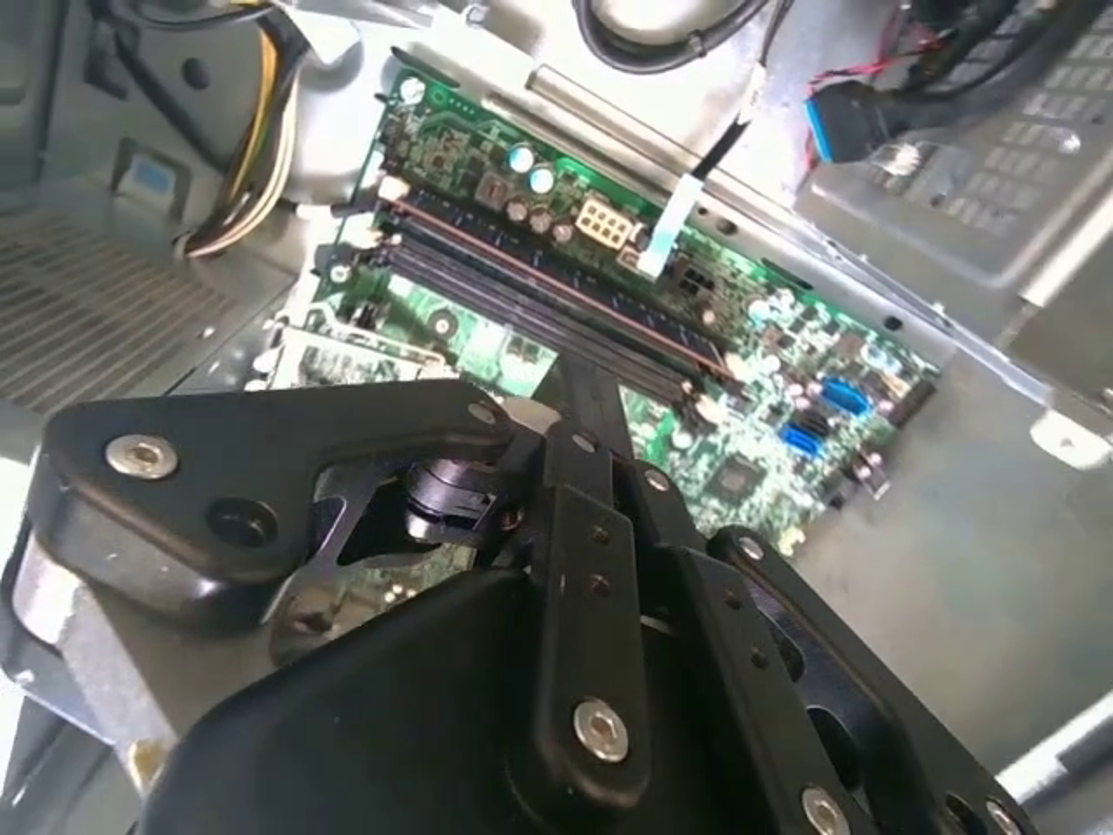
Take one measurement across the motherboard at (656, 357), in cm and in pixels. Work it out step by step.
Real span ≈ 23.5 cm
Endpoints: (361, 232), (885, 455)
Span in pixels = sqrt((885 - 361)^2 + (455 - 232)^2) = 569 px
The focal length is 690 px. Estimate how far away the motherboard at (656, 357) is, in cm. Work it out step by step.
Depth = focal length * real span / span in pixels = 690 * 23.5 / 569 = 28.5 cm
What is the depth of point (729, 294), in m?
0.269
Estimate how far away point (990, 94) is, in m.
0.167
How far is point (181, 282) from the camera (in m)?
0.230
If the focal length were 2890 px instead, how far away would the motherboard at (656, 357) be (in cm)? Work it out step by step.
Depth = focal length * real span / span in pixels = 2890 * 23.5 / 569 = 119.4 cm
